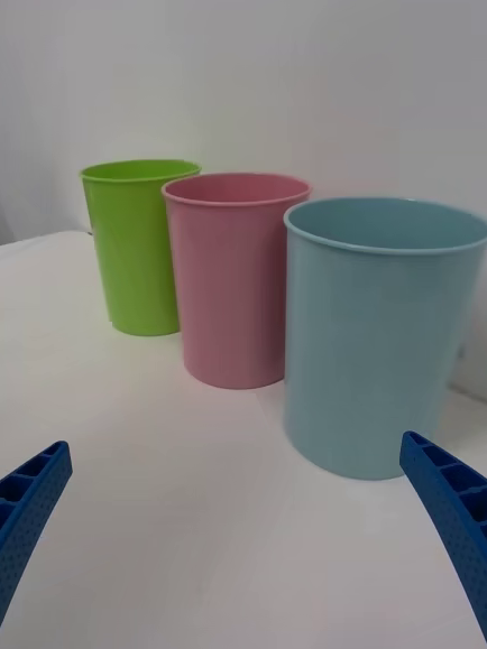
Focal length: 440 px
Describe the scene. Three round, open-topped bins stand in a diagonal row on a white surface: lime green, pink and light blue. A plain pale wall is behind them. Two blue gripper fingers show at the lower left and right edges.
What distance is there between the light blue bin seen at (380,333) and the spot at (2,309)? 63.4cm
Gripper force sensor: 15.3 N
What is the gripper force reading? 15.3 N
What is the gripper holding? Nothing, it's open and empty.
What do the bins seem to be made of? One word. Plastic
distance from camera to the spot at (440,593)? 31.6cm
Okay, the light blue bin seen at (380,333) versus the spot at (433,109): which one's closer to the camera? The light blue bin seen at (380,333)
